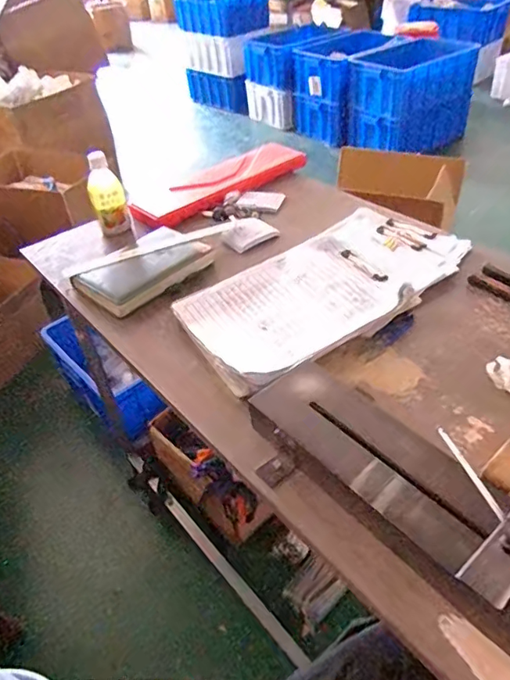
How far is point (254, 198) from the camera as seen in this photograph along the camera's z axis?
1015mm

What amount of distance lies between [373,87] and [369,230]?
6.114ft

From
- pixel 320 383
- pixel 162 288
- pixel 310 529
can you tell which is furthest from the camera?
pixel 162 288

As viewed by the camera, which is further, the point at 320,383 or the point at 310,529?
the point at 320,383

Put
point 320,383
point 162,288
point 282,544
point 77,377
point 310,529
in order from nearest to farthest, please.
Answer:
point 310,529 → point 320,383 → point 162,288 → point 282,544 → point 77,377

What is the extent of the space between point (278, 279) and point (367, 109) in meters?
2.029

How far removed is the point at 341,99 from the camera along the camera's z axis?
2548 mm

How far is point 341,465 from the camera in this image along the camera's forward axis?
0.510 metres

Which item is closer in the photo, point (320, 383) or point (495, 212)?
point (320, 383)

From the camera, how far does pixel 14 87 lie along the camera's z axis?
2.378m

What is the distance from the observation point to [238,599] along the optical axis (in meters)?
1.117

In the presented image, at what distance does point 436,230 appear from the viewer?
89.7cm

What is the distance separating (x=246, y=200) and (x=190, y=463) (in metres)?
0.573

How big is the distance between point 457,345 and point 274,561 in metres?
0.670

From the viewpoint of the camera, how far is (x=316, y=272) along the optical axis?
78.4cm

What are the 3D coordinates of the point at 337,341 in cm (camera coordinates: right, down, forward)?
(10.9, 0.3, 67.5)

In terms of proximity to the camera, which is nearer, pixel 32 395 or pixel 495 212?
pixel 32 395

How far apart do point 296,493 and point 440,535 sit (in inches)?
6.03

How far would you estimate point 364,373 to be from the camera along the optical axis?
669mm

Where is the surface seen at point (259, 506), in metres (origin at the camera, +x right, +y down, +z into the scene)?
(0.009, 0.346, 1.061)

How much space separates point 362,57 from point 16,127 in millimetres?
1628

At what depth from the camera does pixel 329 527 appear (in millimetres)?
528

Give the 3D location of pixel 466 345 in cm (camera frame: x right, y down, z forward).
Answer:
(28.6, 0.7, 68.7)
